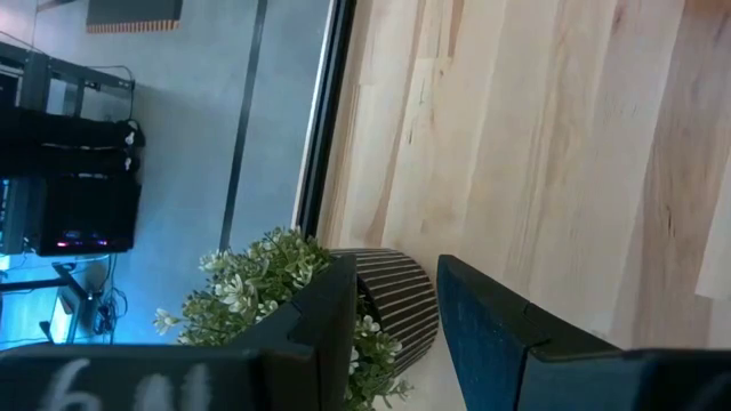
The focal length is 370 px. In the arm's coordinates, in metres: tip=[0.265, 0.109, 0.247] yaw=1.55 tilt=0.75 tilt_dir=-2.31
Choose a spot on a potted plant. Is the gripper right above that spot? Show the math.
Potted plant: pixel (257, 277)
Where the gripper would land: (552, 259)
Gap right in the image ≈ -0.141 m
Gap up in the image ≈ -0.010 m
Image right, in the arm's axes = (cos(yaw), sin(yaw)) = (cos(1.55), sin(1.55)) = (0.021, 1.000)
Image up, in the arm's axes = (-sin(yaw), cos(yaw)) = (-1.000, 0.021)
Move = gap right · image right + gap up · image up = -0.141 · (0.021, 1.000) + (-0.010) · (-1.000, 0.021) = (0.007, -0.141) m
Goal = tip + move = (0.265, 0.109) + (0.007, -0.141) = (0.272, -0.032) m
Length of the move = √(0.007² + (-0.141)²) = 0.141 m
Lined up (within 0.02 m)? 0.141 ≥ 0.02, so no
